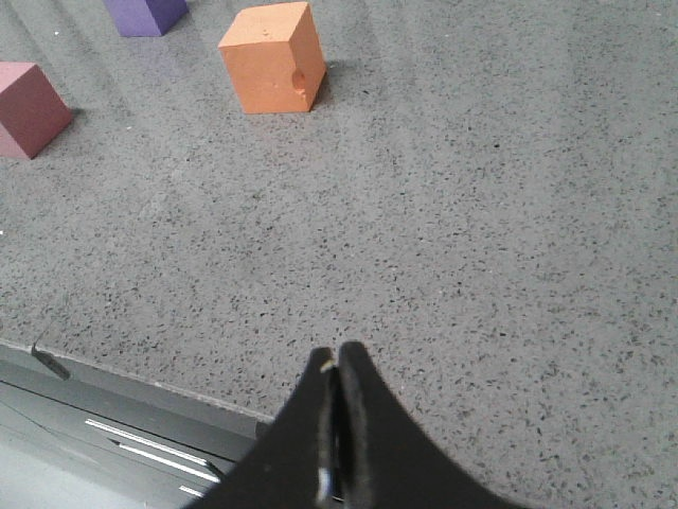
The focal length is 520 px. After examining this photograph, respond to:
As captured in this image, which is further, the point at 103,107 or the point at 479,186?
the point at 103,107

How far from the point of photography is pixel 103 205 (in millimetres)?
402

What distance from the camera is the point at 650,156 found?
1.041ft

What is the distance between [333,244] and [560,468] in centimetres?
17.1

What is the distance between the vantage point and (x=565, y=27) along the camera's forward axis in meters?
0.429

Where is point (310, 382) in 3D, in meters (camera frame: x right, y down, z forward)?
(-0.004, 0.025, 0.094)

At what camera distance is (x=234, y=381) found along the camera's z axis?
276mm

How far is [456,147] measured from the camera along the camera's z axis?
360mm

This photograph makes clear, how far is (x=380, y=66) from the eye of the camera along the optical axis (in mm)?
449

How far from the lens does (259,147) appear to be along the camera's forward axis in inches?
16.07

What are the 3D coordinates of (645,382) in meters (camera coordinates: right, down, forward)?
(0.137, 0.062, 0.232)

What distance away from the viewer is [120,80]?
1.750 feet

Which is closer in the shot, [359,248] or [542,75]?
[359,248]

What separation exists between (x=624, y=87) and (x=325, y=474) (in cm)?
38.3

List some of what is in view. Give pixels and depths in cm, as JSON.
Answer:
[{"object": "orange", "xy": [272, 56], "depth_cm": 39.4}]

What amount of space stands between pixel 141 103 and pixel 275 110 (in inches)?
5.79

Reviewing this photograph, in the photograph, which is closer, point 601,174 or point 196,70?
point 601,174

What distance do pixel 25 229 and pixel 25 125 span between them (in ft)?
0.362
